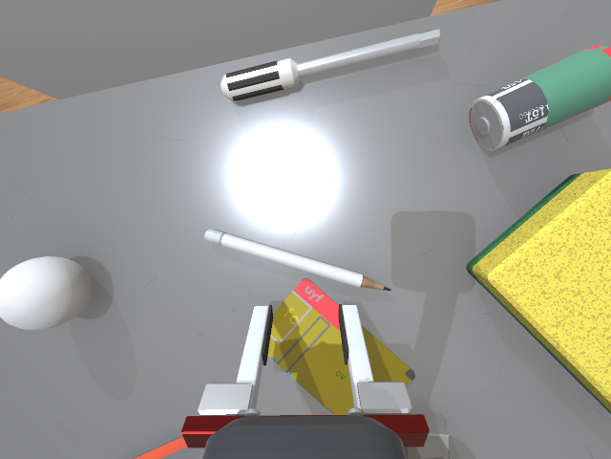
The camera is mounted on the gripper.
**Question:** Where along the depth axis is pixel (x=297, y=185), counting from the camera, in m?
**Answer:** Approx. 0.159 m.

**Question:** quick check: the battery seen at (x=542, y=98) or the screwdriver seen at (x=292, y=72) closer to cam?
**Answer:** The battery.

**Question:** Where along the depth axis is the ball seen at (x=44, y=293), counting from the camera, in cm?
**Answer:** Approx. 14.7 cm.

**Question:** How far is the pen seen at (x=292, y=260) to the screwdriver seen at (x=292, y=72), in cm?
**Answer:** Approx. 10.1 cm.

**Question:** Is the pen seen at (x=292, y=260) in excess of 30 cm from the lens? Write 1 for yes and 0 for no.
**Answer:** 0

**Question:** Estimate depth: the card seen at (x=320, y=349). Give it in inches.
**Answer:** Approx. 6.4 in.

